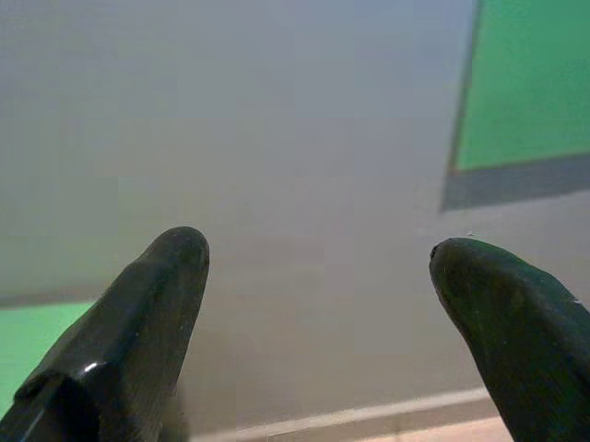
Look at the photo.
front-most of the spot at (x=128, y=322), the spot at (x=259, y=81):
The spot at (x=128, y=322).
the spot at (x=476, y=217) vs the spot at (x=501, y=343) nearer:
The spot at (x=501, y=343).
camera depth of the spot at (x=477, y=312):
83 mm.
